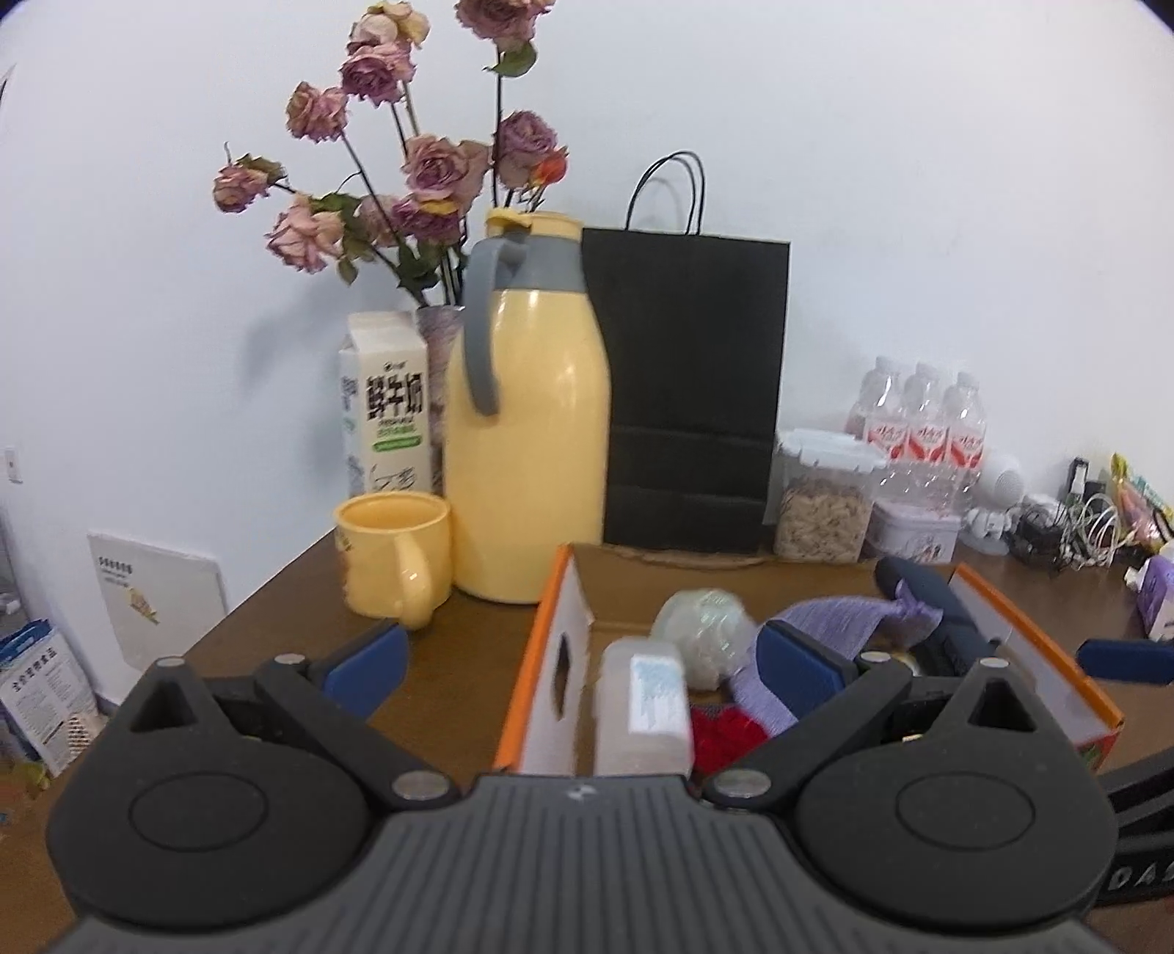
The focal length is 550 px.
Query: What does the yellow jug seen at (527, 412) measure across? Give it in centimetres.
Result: 13.0 cm
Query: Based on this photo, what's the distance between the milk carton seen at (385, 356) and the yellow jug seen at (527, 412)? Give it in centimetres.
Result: 17.8 cm
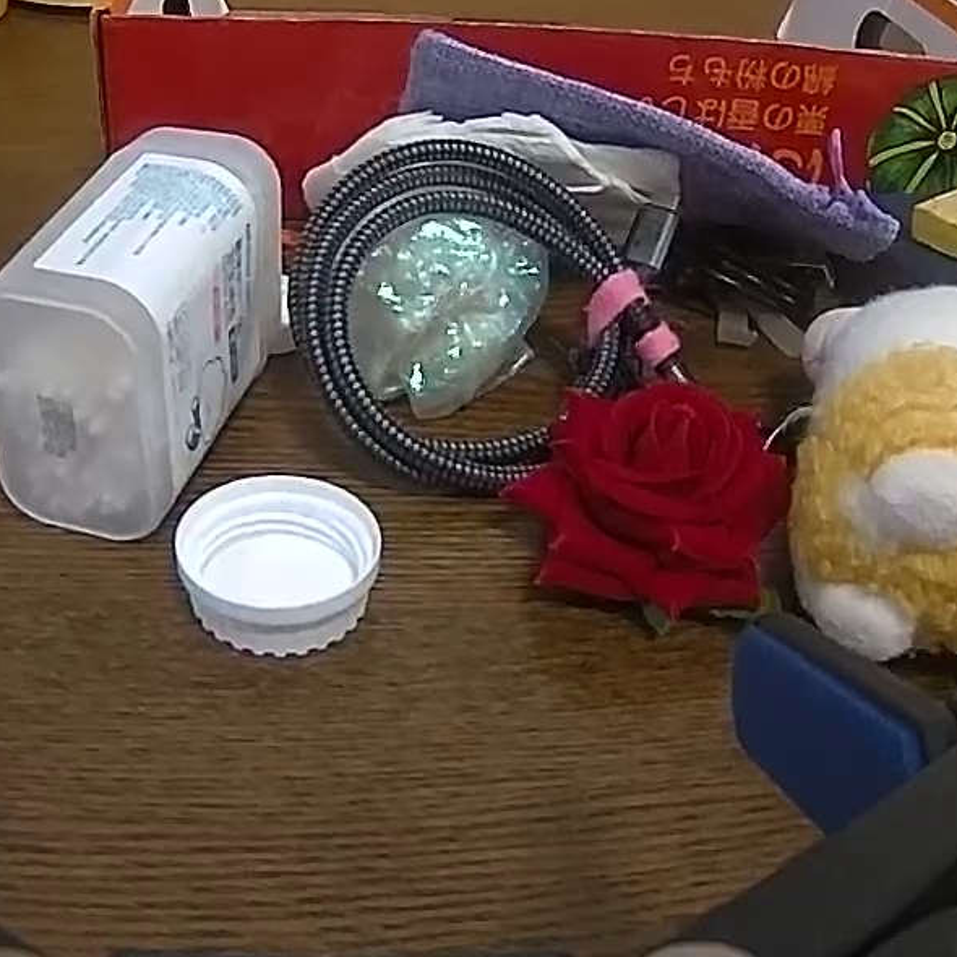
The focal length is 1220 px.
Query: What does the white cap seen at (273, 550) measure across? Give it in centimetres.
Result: 4.0 cm
